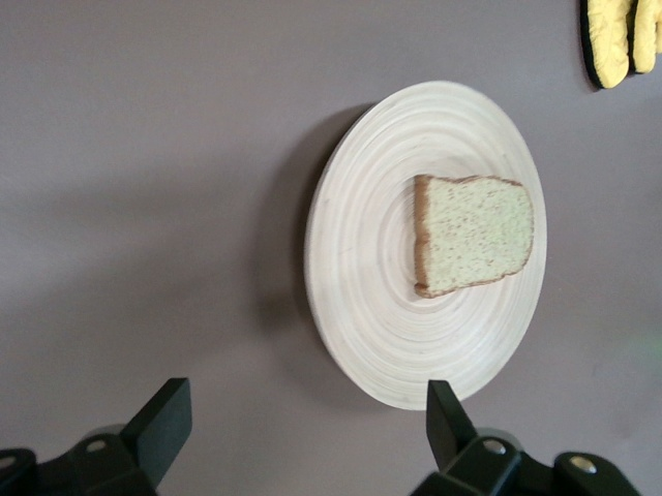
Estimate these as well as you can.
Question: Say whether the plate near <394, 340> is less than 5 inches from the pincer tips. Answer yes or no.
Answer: No

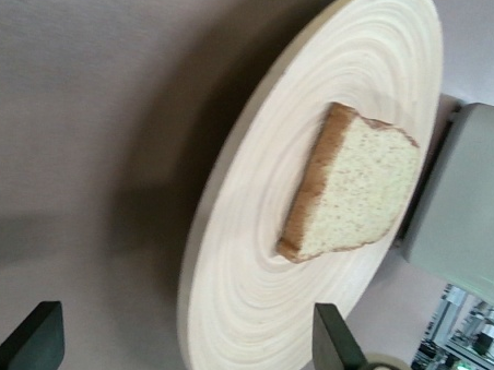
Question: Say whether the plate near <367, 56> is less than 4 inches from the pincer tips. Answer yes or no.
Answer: No

